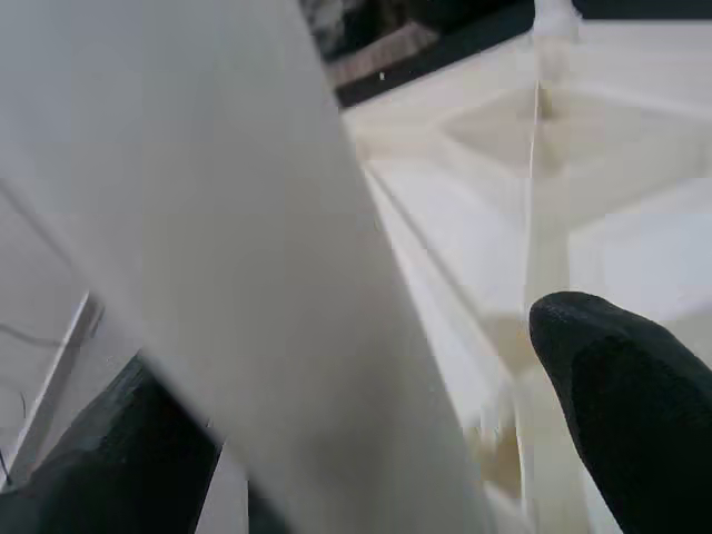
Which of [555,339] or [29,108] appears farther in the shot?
[555,339]

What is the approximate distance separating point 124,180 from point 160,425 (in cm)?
3.6

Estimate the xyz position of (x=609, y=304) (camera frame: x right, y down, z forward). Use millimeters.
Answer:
(47, 7, 86)

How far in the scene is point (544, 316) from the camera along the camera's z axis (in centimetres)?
9.6

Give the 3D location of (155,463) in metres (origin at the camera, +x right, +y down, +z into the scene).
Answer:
(-0.030, 0.029, 0.066)

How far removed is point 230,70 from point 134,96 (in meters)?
0.015

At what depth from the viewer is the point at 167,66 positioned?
65mm

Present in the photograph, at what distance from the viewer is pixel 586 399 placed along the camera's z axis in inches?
3.04

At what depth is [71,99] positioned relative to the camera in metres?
0.062

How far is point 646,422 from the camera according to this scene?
6.6 cm

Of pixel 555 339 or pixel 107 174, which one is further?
pixel 555 339

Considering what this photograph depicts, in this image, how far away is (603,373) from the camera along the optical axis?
74 mm

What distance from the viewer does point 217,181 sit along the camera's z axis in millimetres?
69

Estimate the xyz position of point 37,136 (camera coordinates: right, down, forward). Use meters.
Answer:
(-0.045, -0.018, 0.063)

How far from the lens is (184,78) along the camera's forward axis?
66 millimetres

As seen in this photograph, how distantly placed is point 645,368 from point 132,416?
7.5 centimetres

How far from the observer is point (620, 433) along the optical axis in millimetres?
70

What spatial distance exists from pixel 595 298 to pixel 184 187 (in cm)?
7.9

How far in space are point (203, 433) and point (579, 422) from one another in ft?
0.214
